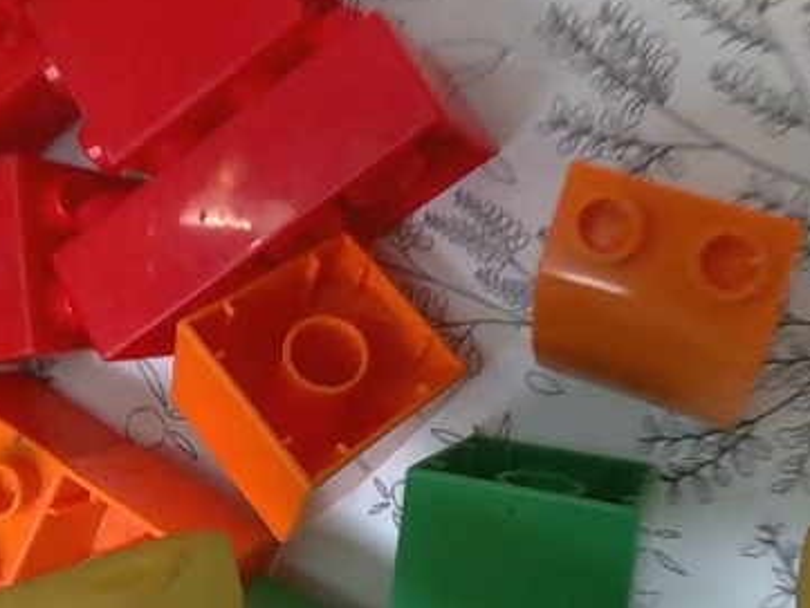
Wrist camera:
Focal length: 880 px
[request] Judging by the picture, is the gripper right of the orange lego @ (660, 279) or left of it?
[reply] left
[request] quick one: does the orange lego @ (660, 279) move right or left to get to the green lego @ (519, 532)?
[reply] left
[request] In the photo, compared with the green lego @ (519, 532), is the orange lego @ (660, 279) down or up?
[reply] up
